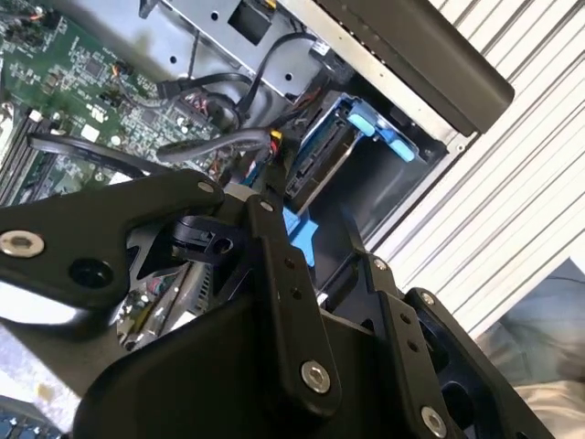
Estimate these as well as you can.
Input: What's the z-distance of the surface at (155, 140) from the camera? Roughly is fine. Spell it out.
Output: Thirteen inches.
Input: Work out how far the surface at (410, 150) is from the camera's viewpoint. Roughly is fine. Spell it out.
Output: Eight inches.
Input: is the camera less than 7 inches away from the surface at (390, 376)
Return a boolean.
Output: True
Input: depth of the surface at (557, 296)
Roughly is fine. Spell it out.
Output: Twenty-six inches.
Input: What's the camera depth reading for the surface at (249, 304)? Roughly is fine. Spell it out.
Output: Three inches.
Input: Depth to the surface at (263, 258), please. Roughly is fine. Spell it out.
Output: Three inches.
